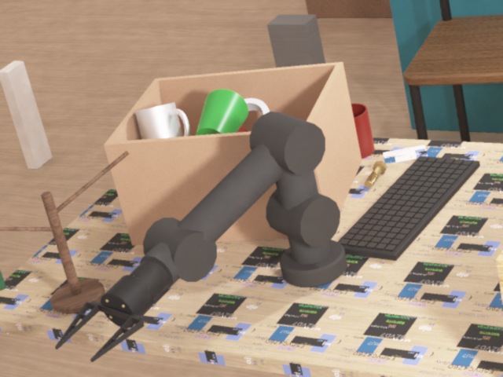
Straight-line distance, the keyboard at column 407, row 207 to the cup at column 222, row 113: 0.4 metres.
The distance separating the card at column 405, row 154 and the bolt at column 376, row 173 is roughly 0.1 metres.
